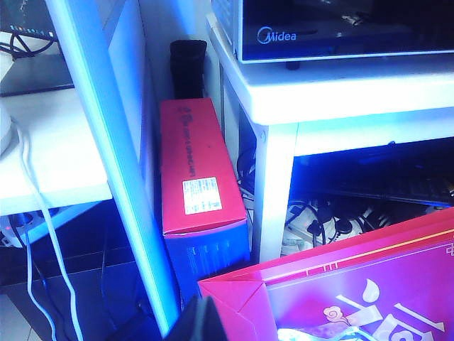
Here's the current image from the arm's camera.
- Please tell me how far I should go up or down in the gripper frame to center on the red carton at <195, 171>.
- down: 0.154 m
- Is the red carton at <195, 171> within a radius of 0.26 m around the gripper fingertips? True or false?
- false
